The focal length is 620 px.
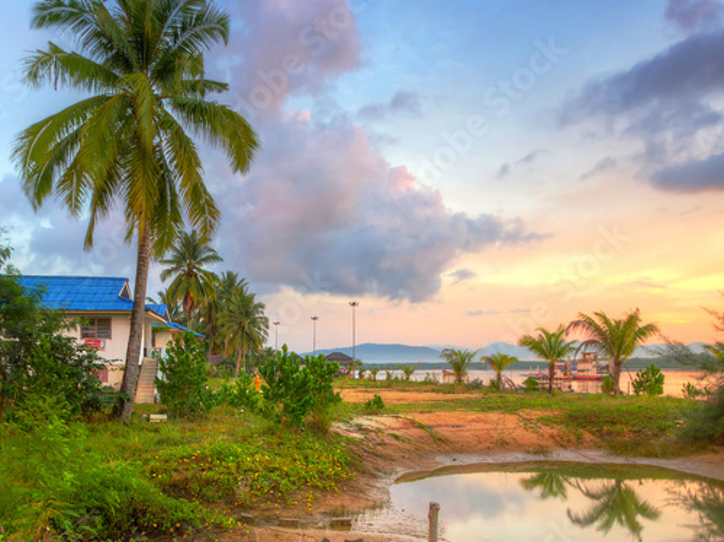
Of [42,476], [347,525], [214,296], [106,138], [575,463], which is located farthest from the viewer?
[214,296]

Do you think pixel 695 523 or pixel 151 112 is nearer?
pixel 695 523

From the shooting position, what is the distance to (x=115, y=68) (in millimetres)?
16222

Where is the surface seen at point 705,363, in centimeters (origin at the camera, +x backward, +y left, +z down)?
(-1749, -998, 272)

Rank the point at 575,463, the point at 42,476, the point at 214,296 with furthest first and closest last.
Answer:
the point at 214,296
the point at 575,463
the point at 42,476

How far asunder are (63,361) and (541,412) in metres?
16.8

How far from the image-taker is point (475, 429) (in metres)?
20.6

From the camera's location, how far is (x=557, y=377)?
3808 cm

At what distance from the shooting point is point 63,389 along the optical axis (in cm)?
1470

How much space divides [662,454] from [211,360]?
1726 inches

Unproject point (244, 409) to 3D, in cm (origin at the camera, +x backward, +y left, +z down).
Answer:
(-1795, 342, 413)

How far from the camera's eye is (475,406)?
86.7 ft

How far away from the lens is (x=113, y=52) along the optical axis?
53.2ft

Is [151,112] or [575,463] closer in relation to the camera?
[151,112]

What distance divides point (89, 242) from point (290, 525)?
936 cm

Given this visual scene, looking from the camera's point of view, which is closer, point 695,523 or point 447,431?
point 695,523

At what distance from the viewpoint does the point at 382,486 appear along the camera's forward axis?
44.8ft

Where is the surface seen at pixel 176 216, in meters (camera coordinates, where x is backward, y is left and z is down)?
(-16.16, 4.65, -1.26)

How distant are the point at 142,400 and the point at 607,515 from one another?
19.2m

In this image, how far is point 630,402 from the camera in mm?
26138

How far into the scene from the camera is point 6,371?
15215 mm

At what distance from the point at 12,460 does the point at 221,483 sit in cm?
335

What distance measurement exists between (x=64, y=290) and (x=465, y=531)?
2184cm
